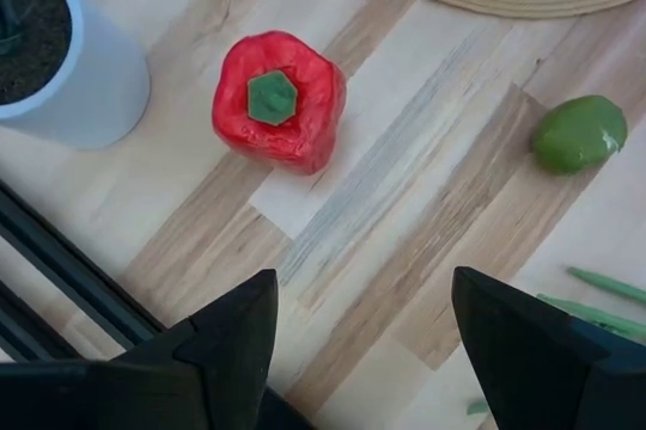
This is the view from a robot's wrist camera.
### Imagine someone sliding the red pepper over to the green lime. Right or left, in the image?
Right.

### Left or right: which way does the green lime travel to reach the small potted plant in this shot?
Left.

### Should the gripper move up or down in the image if it needs to get closer to the green lime?
Up.

### Which way in the image should the gripper move, vertically, to close in on the small potted plant? Reply with up or down.
Up.

